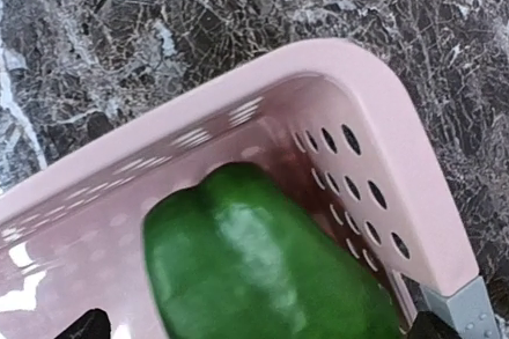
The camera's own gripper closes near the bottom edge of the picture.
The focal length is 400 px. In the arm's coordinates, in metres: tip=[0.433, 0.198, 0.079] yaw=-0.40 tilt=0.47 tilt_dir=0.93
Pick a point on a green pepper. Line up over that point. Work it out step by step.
Green pepper: at (278, 325)
Spot straight below the gripper: (260, 337)
Gap right in the image ≈ 0.004 m
Gap up in the image ≈ 0.005 m
Image right, in the arm's axes = (cos(yaw), sin(yaw)) = (cos(-0.40), sin(-0.40)) = (0.921, -0.389)
Image up, in the arm's axes = (-sin(yaw), cos(yaw)) = (0.389, 0.921)
Move = gap right × image right + gap up × image up = 0.004 × (0.921, -0.389) + 0.005 × (0.389, 0.921) = (0.006, 0.003) m
Target = tip + move = (0.433, 0.198) + (0.006, 0.003) = (0.439, 0.201) m
Distance to move = √(0.006² + 0.003²) = 0.007 m
Lined up already (within 0.02 m)? 0.007 < 0.02, so yes
